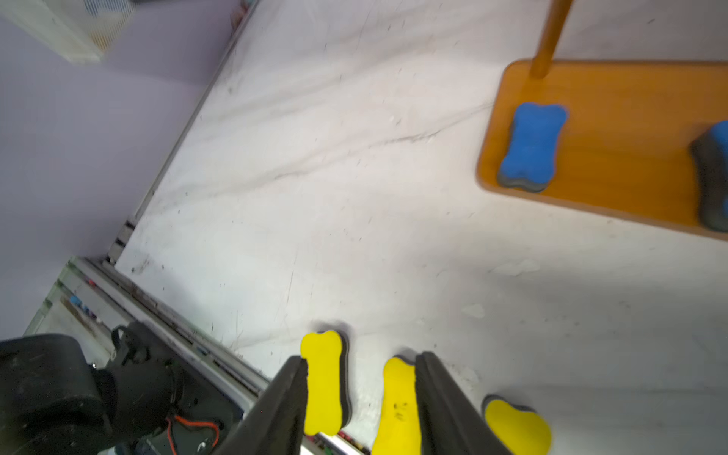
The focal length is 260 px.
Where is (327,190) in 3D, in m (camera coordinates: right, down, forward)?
(-0.038, -0.036, 0.300)

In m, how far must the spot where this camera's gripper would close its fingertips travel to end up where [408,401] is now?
0.124

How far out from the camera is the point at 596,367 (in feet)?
0.580

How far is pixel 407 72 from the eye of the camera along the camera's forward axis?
317 mm

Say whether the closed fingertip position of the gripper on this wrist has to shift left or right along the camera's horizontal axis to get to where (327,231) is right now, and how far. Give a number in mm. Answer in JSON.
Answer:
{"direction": "left", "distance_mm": 37}

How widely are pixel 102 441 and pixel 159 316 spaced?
15.9cm

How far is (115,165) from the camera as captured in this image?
0.423 m

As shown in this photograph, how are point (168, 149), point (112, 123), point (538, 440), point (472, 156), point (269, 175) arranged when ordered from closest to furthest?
1. point (538, 440)
2. point (472, 156)
3. point (269, 175)
4. point (112, 123)
5. point (168, 149)

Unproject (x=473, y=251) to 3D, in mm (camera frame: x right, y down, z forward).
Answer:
(100, 24, 226)

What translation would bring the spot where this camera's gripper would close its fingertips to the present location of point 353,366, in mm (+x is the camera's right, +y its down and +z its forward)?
(-7, 70, 134)

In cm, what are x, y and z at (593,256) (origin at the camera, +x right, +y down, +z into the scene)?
(18.0, 2.4, 19.6)

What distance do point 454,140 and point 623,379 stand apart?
0.217 m

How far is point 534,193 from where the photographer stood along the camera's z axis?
213 millimetres

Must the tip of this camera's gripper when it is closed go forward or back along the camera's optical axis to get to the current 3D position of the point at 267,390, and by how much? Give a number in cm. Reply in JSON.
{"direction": "back", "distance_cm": 2.0}

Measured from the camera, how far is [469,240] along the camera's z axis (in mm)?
230

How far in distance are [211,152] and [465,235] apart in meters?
0.383

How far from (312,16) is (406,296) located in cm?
44.3

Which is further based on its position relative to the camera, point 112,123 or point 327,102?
point 112,123

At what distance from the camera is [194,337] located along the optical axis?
0.305m

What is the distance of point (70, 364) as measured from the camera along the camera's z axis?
0.192m

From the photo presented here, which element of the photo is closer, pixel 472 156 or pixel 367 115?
pixel 472 156

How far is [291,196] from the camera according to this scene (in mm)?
315

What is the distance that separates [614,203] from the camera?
195 mm

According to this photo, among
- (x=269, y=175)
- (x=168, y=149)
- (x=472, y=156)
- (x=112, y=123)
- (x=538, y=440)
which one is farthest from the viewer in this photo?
(x=168, y=149)

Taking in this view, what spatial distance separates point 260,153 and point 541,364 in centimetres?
37.3

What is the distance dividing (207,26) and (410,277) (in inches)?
23.48
